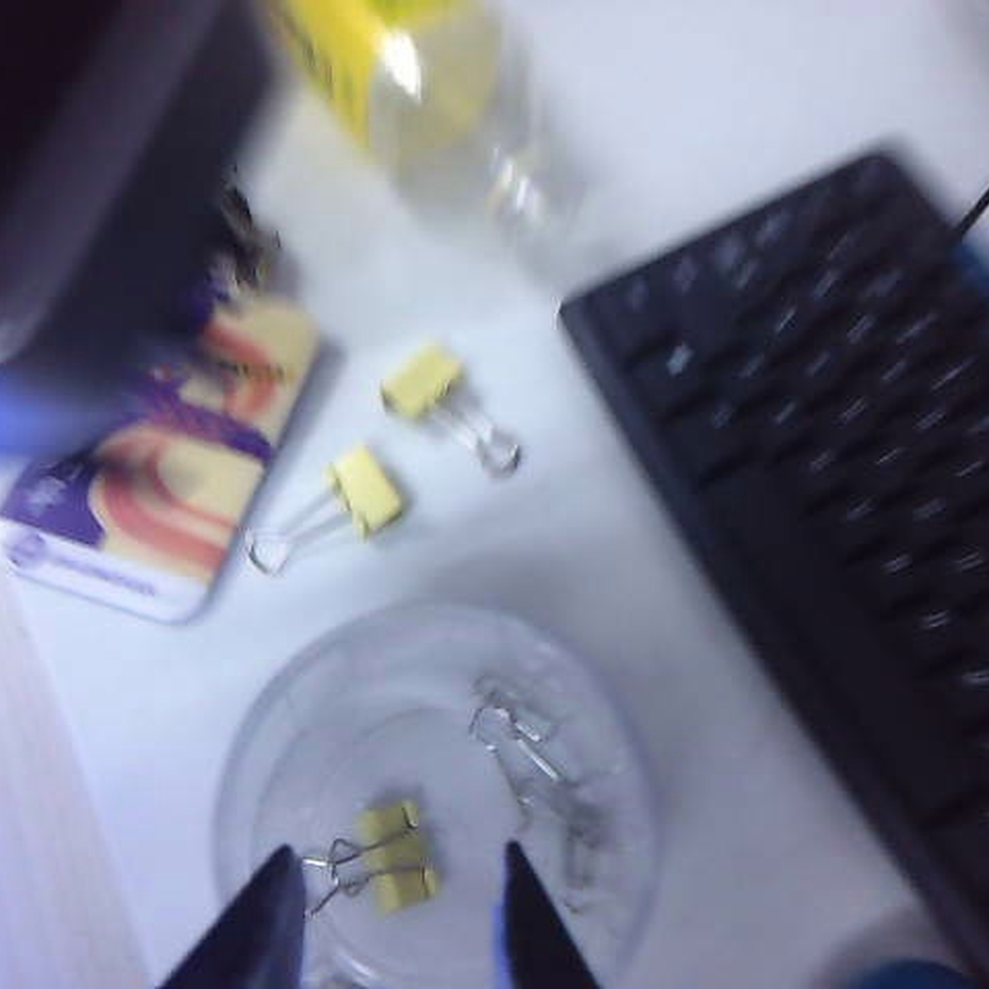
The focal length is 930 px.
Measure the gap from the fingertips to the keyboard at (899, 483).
Distance is 243 millimetres.

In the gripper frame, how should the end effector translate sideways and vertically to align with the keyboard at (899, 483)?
It's 131 millimetres to the right and 69 millimetres down.

